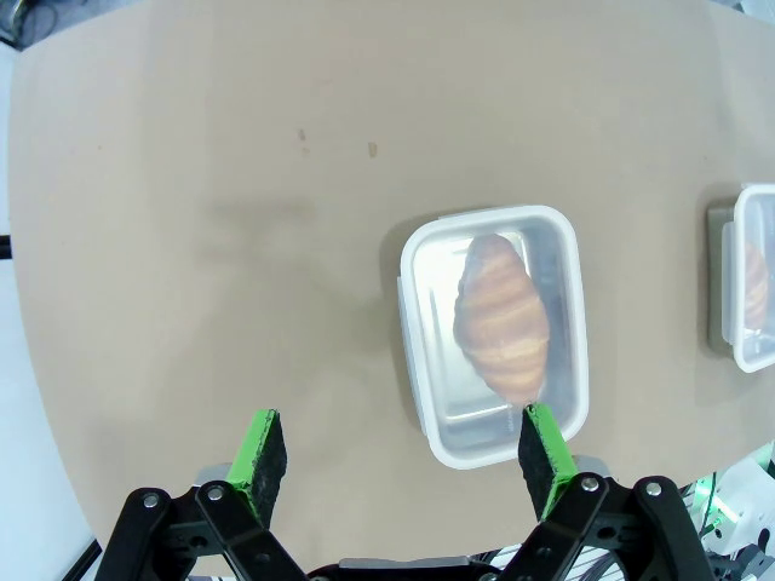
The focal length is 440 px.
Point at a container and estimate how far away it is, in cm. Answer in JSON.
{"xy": [741, 226], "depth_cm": 31.1}
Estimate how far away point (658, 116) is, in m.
0.352
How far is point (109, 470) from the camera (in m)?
0.362
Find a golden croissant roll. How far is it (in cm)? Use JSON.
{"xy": [501, 323], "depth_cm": 34.2}
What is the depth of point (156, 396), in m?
0.356
